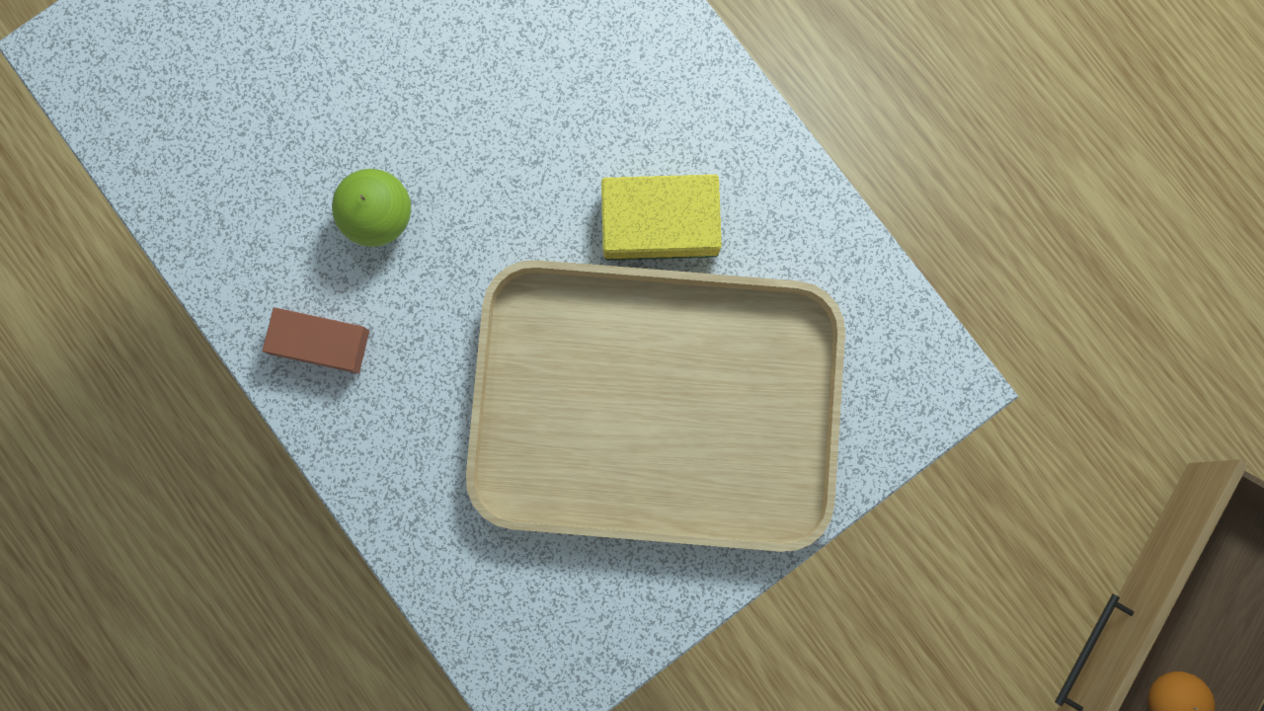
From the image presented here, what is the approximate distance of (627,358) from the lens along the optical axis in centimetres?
105.4

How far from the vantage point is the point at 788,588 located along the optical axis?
175.5 centimetres

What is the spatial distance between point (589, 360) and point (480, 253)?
13.3 centimetres

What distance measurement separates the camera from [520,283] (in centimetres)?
106.1

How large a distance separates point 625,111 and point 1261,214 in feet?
3.882

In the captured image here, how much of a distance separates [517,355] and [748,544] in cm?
25.0

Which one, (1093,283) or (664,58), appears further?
(1093,283)

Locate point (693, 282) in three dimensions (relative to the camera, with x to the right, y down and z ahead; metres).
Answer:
(0.052, -0.061, 1.051)

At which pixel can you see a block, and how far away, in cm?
[316, 340], 103.2 cm

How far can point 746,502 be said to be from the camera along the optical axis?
1.039 meters

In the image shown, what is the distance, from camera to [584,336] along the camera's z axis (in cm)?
105.6

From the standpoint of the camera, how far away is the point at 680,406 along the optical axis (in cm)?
104.9

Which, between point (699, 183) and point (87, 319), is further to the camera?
point (87, 319)

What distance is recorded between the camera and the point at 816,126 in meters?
1.833

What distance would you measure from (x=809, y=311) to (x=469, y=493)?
1.064 feet

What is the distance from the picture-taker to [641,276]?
1.043 m

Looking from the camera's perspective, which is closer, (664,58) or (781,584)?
(664,58)

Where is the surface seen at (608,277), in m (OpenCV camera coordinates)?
(-0.020, -0.066, 1.060)
